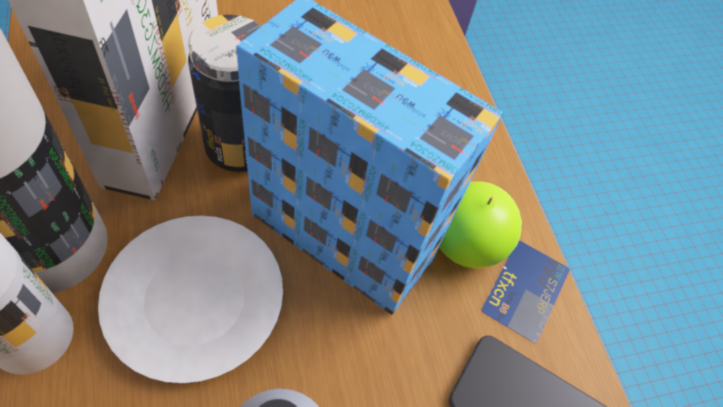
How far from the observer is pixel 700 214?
5.272 feet

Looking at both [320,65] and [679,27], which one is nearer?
[320,65]

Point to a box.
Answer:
(355,148)

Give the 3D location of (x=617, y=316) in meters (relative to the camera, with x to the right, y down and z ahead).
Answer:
(0.624, 0.276, 1.412)

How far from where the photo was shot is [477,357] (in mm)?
476

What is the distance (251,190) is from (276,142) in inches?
3.80

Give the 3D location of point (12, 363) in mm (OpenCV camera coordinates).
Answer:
(-250, 115, 416)

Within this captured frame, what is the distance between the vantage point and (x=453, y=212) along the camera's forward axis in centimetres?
44.4

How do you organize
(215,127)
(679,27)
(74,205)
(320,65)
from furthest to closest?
(679,27) → (215,127) → (74,205) → (320,65)

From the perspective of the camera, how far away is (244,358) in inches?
17.63

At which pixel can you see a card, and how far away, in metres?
[526,291], 0.521 metres

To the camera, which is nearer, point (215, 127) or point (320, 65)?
point (320, 65)

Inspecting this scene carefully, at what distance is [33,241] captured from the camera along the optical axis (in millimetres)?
409

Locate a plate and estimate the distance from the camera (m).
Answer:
[190,299], 0.480 m

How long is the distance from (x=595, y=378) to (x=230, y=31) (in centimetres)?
41.4

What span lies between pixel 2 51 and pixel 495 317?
0.408 meters

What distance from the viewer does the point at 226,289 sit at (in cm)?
48.8

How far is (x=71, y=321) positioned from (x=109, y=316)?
33 mm

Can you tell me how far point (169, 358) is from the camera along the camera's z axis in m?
0.446

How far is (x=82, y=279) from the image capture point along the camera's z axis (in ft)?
1.578
